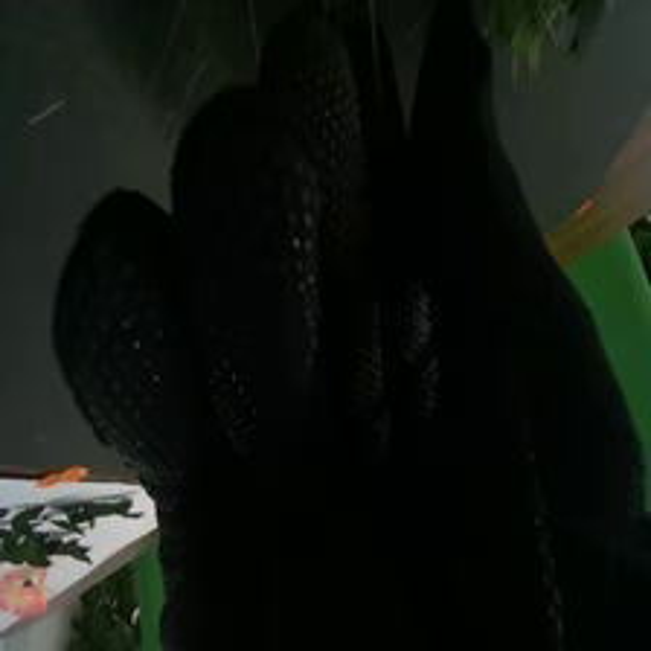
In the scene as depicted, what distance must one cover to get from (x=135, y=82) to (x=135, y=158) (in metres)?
0.018

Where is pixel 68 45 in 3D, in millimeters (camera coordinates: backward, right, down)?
(-83, -67, -40)

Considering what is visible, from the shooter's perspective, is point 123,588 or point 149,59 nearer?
point 149,59

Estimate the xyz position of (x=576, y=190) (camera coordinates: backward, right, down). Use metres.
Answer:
(-0.269, 0.205, -0.062)

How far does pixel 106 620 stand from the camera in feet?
8.497

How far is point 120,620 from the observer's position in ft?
8.526

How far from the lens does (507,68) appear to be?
14.8cm

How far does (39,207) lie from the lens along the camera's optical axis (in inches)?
4.14

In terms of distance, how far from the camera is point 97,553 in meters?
0.370

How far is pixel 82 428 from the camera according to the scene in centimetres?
19.3

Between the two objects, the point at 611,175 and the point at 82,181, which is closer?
the point at 82,181

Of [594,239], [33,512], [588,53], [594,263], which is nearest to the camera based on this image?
[588,53]

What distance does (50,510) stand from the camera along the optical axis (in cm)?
24.3

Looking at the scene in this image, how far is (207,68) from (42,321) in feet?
0.317

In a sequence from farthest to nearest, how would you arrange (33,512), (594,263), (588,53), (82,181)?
(594,263), (33,512), (588,53), (82,181)

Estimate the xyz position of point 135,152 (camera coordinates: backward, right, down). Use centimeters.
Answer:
(-10.6, -6.3, -3.1)

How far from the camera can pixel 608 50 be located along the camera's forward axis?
0.554 feet

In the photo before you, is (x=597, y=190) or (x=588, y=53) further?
(x=597, y=190)

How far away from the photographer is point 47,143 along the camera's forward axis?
0.095 meters

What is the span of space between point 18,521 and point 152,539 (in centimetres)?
21.4

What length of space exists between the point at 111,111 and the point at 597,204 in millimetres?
390

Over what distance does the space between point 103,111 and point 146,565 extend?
153.8 cm

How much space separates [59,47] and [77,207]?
0.036 meters
